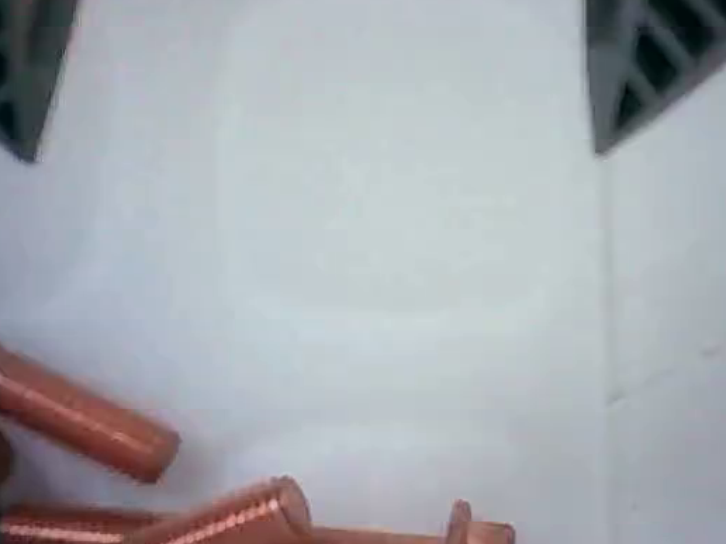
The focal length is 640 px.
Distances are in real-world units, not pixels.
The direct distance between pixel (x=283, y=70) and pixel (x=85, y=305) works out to 0.101 m.
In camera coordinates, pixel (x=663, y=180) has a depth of 0.208 m.
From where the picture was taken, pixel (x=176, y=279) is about 0.211 m away.
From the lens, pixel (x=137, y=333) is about 0.213 m away.
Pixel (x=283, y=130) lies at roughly 0.206 m from the camera.
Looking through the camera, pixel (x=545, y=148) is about 0.207 m away.
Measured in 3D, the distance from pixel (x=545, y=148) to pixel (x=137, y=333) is 0.147 m.
